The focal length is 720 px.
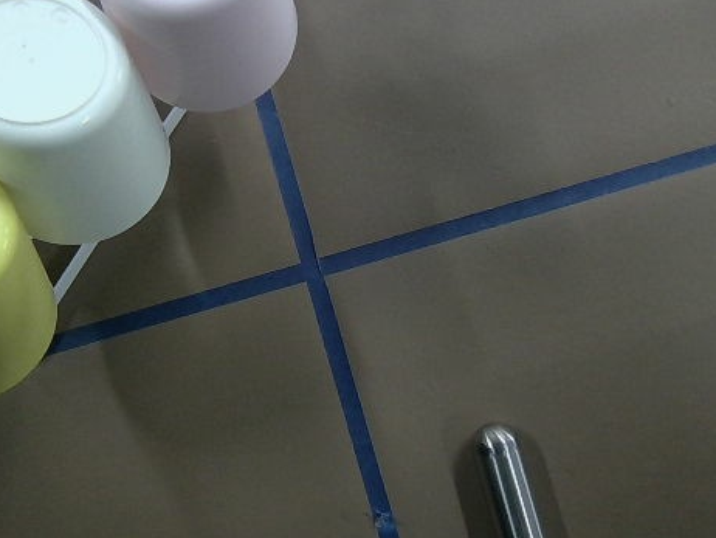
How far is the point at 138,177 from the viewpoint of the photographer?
266mm

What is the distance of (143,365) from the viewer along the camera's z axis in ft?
1.22

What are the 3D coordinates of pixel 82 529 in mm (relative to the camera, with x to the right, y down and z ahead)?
(-141, 133, 372)

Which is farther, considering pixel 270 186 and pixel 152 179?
pixel 270 186

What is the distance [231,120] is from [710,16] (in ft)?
0.84

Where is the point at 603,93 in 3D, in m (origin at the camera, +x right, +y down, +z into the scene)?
(0.128, -0.092, 0.375)

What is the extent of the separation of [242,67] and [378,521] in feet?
0.78

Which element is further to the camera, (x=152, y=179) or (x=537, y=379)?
(x=537, y=379)

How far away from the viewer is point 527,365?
1.224 ft

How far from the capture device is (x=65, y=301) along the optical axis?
0.37 metres

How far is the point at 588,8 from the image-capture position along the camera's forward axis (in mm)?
376

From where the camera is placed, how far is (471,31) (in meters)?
0.38

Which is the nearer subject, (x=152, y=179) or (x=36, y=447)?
(x=152, y=179)

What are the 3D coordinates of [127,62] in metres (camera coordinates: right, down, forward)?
(-0.074, -0.067, 0.233)

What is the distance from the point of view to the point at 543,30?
1.232 ft

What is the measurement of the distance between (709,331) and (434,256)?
0.485 feet

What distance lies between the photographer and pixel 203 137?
37.4 cm

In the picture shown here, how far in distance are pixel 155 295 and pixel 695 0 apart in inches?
12.66

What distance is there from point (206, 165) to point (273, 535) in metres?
0.19

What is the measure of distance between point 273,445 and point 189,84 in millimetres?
192

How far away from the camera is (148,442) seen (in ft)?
1.22
